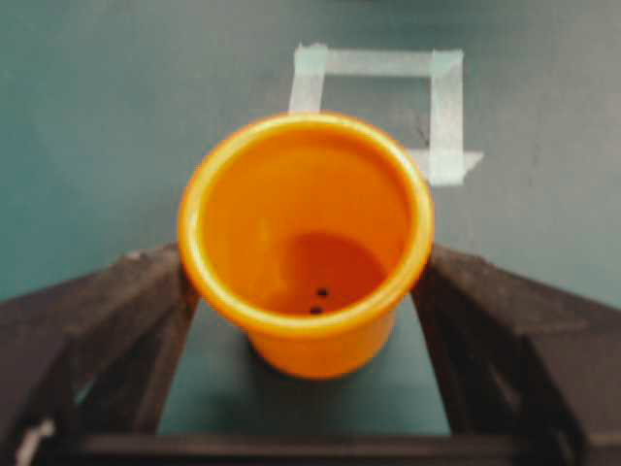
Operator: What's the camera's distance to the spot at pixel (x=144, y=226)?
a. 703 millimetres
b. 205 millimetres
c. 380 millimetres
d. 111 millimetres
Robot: b. 205 millimetres
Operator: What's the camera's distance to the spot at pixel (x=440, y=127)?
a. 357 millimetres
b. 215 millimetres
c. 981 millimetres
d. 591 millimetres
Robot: b. 215 millimetres
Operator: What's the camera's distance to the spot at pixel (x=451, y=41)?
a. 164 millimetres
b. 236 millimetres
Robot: b. 236 millimetres
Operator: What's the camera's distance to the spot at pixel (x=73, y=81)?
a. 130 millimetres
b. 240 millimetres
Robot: b. 240 millimetres
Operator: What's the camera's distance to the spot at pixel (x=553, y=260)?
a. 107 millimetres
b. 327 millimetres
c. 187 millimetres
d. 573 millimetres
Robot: c. 187 millimetres
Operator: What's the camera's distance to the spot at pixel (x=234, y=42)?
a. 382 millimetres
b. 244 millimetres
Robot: b. 244 millimetres
